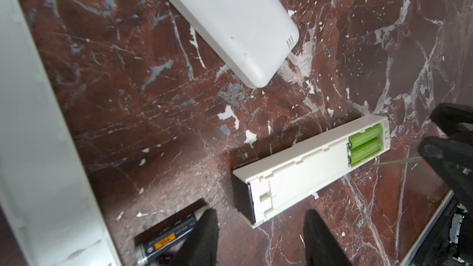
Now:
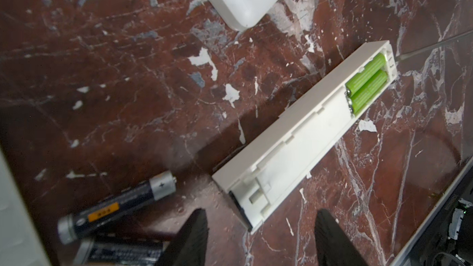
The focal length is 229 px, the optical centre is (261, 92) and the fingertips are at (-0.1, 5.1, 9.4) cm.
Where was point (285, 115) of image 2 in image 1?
[294, 147]
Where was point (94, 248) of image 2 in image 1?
out of view
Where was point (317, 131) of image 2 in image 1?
[323, 164]
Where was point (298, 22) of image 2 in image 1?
[300, 71]
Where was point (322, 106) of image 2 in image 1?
[328, 146]
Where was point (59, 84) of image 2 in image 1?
[130, 148]
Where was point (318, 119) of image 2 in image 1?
[324, 155]
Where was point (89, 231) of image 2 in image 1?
[155, 256]
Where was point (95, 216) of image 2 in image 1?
[160, 245]
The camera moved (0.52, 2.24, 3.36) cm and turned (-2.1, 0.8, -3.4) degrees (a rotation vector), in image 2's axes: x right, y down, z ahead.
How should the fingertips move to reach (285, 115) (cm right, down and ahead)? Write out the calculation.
In image 1: (294, 147)
Lens distortion: small, but non-square pixels can throw off triangulation
Estimated depth ≈ 13.9 cm
Right of the camera = (x − centre x) × depth ÷ focal length = (285 − 261) × 13.9 ÷ 229 = 1.5 cm
Down from the camera = (y − centre y) × depth ÷ focal length = (115 − 92) × 13.9 ÷ 229 = 1.4 cm
From the fingertips = (right, down, depth) − fingertips = (1.5, 1.4, 13.9) − (-0.1, 5.1, 9.4) = (1.6, -3.7, 4.5) cm
Between the fingers? no
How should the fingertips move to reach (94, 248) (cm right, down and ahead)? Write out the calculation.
In image 1: out of view, so can't triangulate
Estimated depth ≈ 9.1 cm
Right of the camera ≈ -6.7 cm
Down from the camera ≈ 5.8 cm
From the fingertips = (right, down, depth) − fingertips = (-6.7, 5.8, 9.1) − (-0.1, 5.1, 9.4) = (-6.6, 0.7, -0.3) cm
Between the fingers? no
